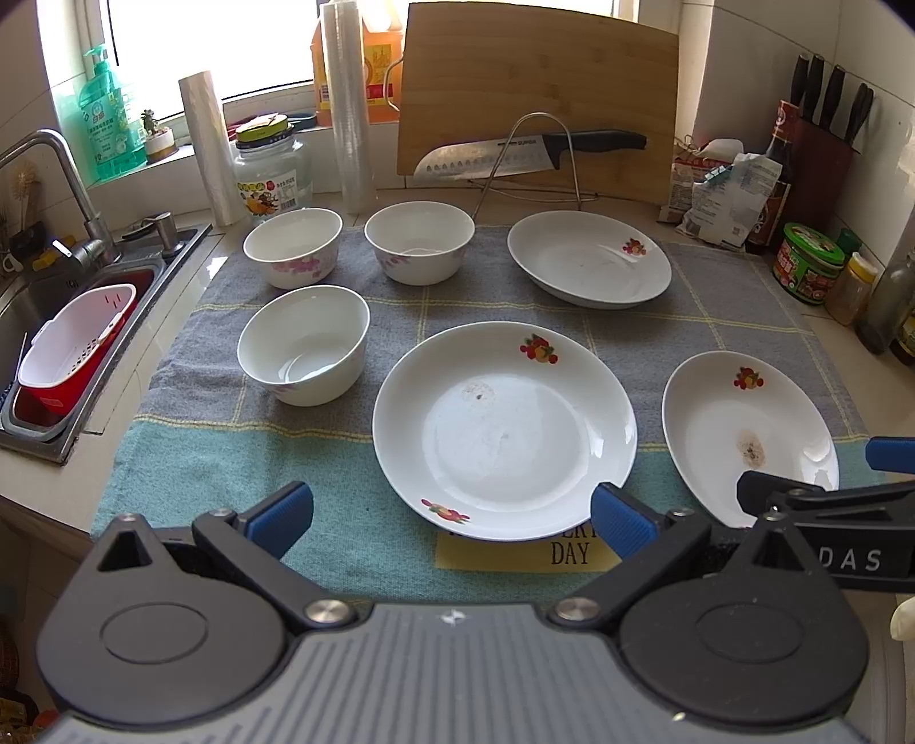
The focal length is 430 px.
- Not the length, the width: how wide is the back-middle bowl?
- 4.1 inches
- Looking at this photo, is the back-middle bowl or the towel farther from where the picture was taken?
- the back-middle bowl
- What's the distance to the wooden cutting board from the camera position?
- 17.4 inches
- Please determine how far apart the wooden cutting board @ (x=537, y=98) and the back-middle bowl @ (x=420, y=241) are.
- 9.7 inches
